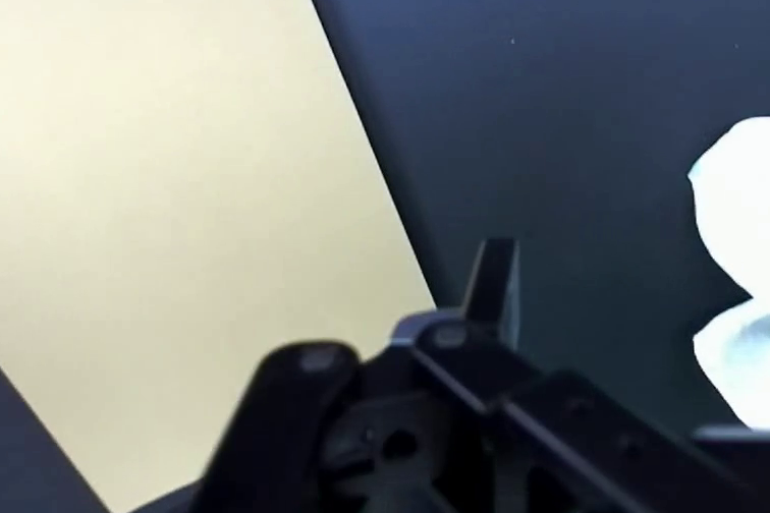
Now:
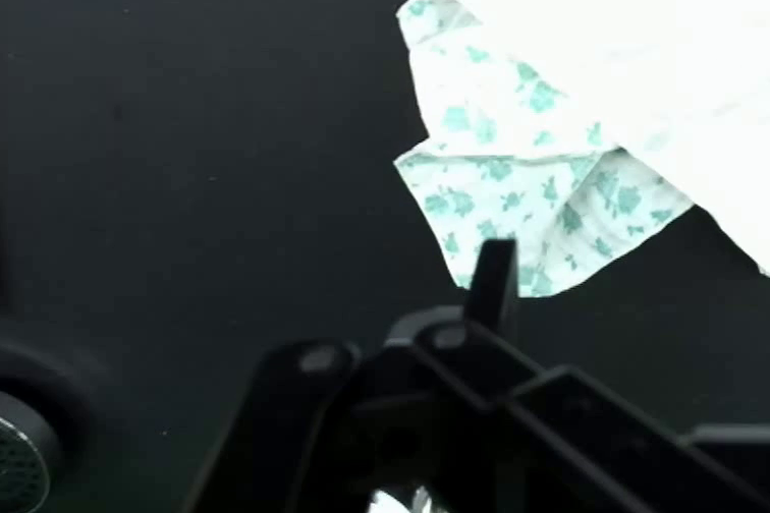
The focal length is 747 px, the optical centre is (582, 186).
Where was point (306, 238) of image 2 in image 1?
[659, 262]
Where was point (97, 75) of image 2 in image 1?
[512, 218]
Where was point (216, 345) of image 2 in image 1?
[619, 355]
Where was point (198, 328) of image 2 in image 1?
[605, 349]
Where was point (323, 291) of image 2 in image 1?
[677, 291]
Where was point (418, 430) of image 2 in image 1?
on the gripper
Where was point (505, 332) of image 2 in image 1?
on the gripper
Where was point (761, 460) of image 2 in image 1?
on the gripper
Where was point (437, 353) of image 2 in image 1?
on the gripper
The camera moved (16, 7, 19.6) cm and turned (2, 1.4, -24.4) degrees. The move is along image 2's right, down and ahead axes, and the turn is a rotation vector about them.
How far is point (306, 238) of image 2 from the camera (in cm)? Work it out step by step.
In image 1: (659, 262)
Lens distortion: small
With the camera's turn undone = (659, 262) rotated by (-2, -1.4, 24.4) degrees = (598, 309)
Parallax in x = 598 - 306 = 292 px
Pixels from centre = 598 - 582 = 16 px
Depth = (focal length * move right - pixels from centre * move ahead) / parallax = (747 * 16 - 16 * 19.6) / 292 = (11952 - 313.6) / 292 = 11638.4 / 292 = 39.9 cm
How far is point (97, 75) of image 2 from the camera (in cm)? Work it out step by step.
In image 1: (512, 218)
Lens distortion: small
With the camera's turn undone = (512, 218) rotated by (-2, -1.4, 24.4) degrees = (481, 208)
Parallax in x = 481 - 97 = 384 px
Pixels from centre = 481 - 582 = -101 px
Depth = (focal length * move right - pixels from centre * move ahead) / parallax = (747 * 16 - (-101) * 19.6) / 384 = (11952 - (-1979.6)) / 384 = 13931.6 / 384 = 36.3 cm
